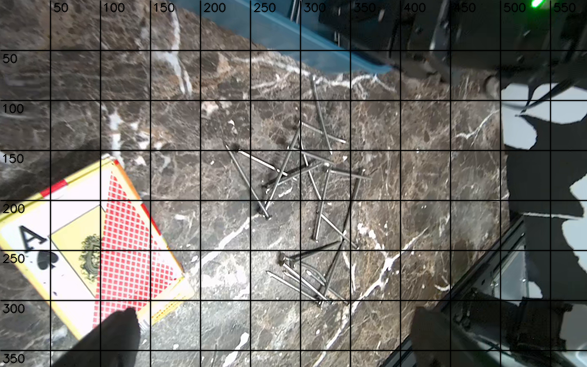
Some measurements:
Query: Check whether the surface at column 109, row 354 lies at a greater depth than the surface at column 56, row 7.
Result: No.
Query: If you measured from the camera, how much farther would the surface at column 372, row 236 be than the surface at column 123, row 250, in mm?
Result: ~185mm.
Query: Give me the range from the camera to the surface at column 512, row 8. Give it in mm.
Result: ~154mm.
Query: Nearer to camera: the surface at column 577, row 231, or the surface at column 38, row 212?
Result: The surface at column 38, row 212.
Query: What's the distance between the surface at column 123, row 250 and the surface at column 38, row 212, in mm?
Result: ~49mm.
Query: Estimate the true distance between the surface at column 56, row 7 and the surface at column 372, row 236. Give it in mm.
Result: ~351mm.
